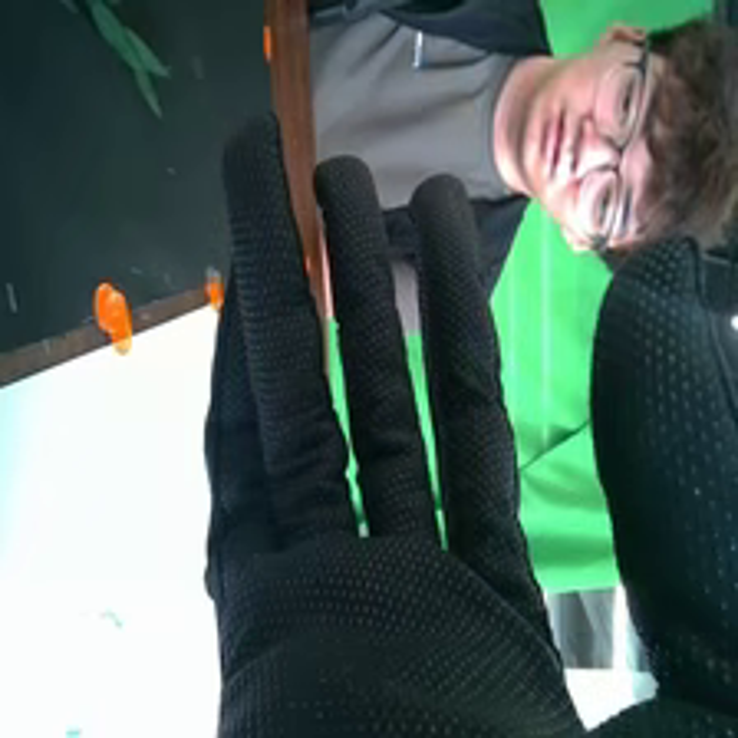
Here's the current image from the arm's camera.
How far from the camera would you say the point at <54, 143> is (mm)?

155 millimeters

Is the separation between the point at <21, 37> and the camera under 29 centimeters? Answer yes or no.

yes

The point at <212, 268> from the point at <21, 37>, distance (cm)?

12.3 centimeters

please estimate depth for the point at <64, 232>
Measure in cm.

15.8 centimeters

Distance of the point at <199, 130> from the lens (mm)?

247 millimeters

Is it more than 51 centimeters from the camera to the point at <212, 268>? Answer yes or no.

no

